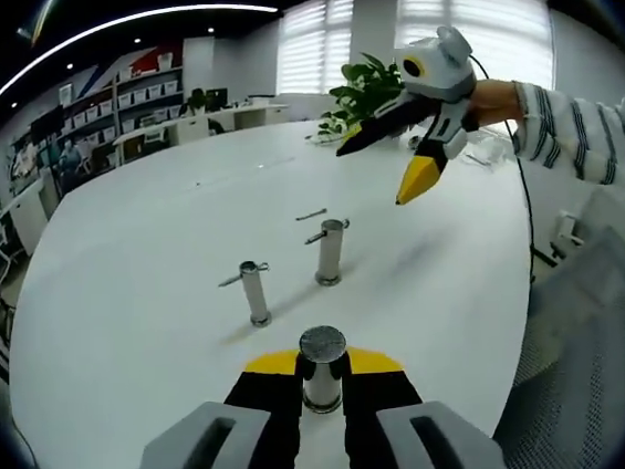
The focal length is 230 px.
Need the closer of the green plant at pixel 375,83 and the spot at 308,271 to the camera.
spot at 308,271
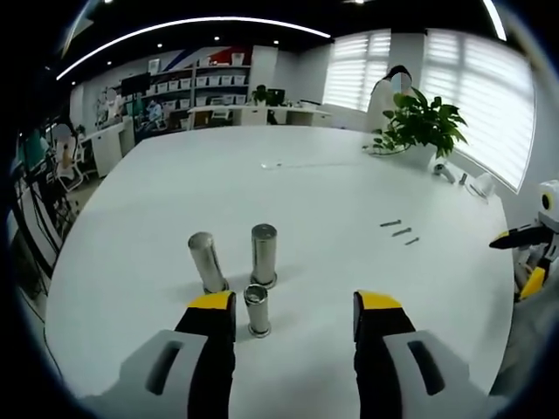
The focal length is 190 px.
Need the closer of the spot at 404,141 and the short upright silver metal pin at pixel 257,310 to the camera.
short upright silver metal pin at pixel 257,310
